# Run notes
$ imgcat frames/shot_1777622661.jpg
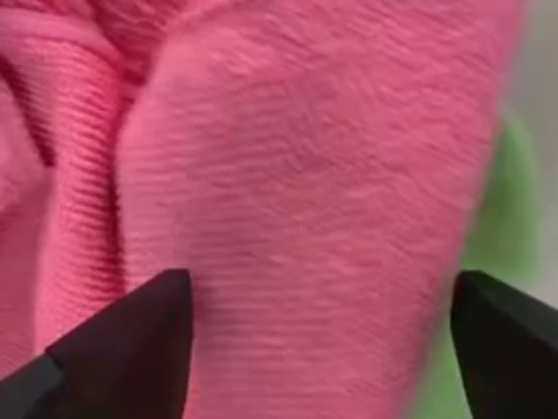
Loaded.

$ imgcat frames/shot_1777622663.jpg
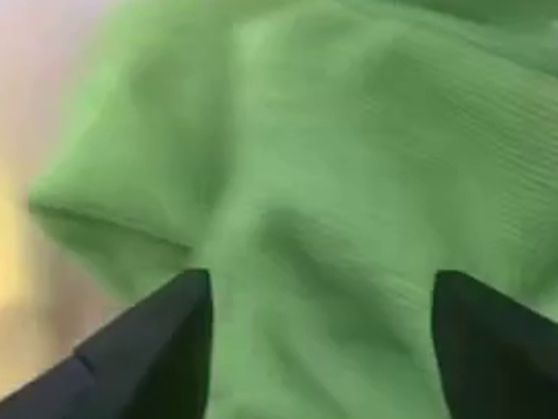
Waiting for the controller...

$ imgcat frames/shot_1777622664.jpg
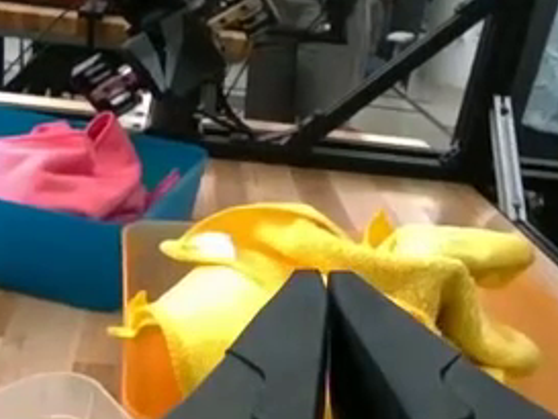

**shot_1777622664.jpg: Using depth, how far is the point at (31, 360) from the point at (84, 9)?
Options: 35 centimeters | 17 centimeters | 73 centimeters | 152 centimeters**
152 centimeters

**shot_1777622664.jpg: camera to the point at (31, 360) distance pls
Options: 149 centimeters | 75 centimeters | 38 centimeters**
38 centimeters

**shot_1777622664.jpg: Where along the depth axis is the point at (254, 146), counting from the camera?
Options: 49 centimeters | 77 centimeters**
77 centimeters

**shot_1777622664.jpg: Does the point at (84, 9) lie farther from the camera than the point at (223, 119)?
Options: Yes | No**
Yes

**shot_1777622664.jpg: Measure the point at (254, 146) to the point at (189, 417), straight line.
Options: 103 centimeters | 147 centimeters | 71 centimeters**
71 centimeters

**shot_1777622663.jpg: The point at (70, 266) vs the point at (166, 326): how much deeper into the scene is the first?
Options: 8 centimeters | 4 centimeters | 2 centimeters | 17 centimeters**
17 centimeters

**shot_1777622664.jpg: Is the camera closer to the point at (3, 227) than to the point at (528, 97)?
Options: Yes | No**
Yes

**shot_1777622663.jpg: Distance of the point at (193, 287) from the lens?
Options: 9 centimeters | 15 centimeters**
9 centimeters

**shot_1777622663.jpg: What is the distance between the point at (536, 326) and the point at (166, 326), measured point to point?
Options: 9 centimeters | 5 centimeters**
5 centimeters

